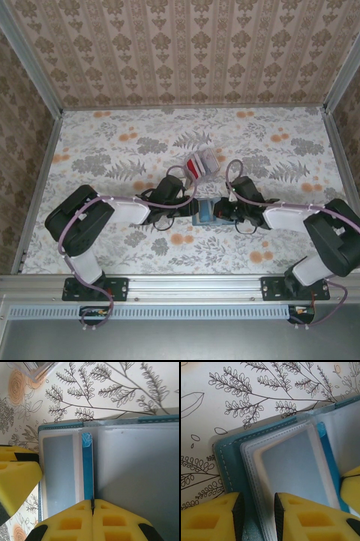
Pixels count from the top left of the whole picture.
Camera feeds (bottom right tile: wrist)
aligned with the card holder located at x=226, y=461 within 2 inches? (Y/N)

Y

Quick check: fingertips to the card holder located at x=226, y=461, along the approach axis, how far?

6 millimeters

